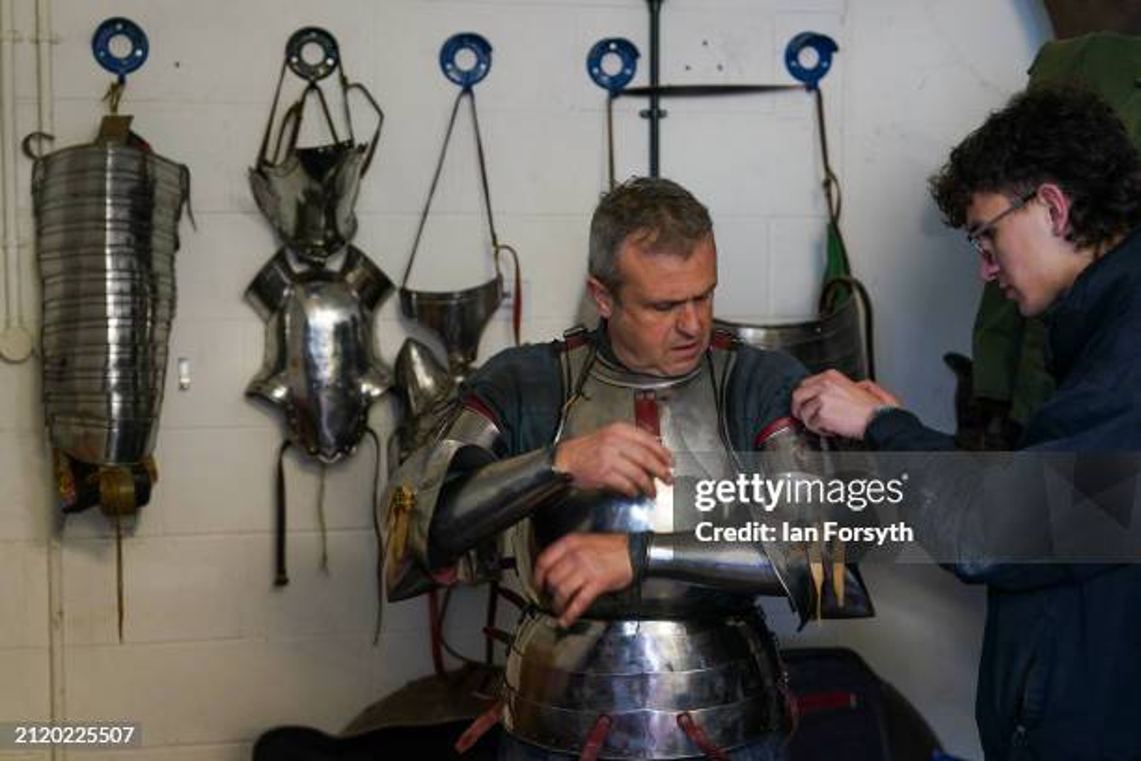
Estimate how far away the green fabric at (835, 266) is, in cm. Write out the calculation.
Endpoints: (834, 220), (826, 312)
True size ≈ 21.6 cm
Apparent size = √((834 - 826)² + (312 - 220)²) = 92 px
Focal length ≈ 1270 px
Depth = focal length × true size / apparent size = 1270 × 21.6 / 92 = 298.2 cm
